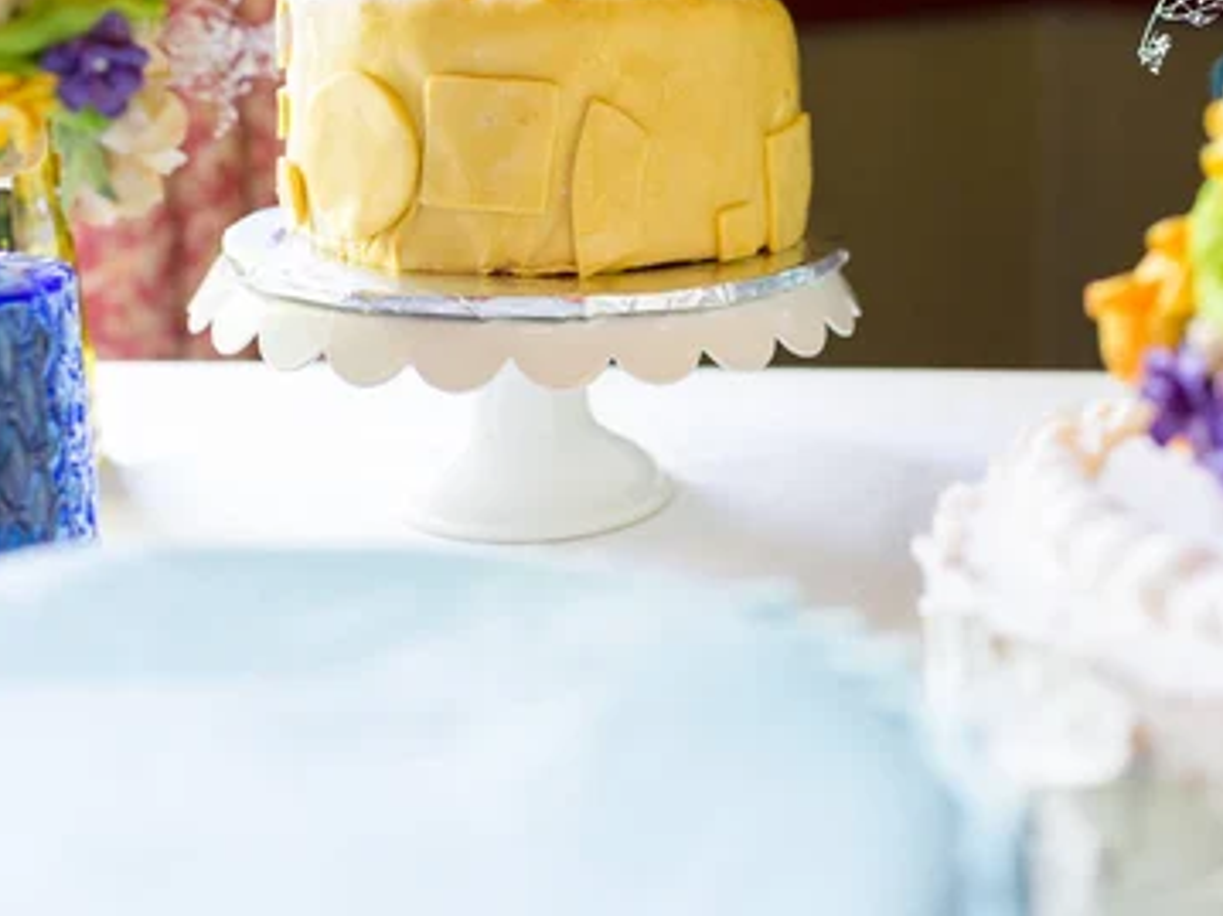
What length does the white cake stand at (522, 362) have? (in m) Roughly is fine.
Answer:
0.28 m
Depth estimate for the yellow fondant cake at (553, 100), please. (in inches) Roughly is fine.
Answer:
50 in
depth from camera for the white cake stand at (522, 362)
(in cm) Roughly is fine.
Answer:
122 cm
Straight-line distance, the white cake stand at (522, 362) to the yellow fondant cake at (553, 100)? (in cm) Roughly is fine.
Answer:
12 cm
